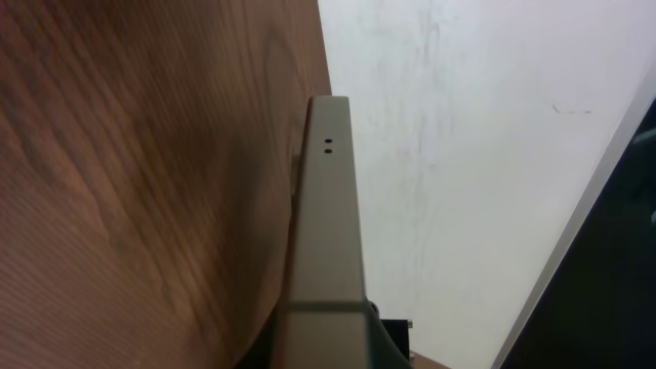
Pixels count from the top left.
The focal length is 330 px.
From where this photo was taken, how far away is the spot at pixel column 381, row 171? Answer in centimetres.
55.9 cm.
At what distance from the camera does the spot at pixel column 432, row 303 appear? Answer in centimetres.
76.9 cm.
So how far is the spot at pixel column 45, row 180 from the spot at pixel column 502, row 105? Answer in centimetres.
44.1 cm.
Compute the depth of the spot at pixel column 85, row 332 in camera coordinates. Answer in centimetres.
26.8 cm.
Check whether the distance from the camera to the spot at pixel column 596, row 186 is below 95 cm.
Yes.
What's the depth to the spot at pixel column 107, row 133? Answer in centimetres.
24.3 cm.
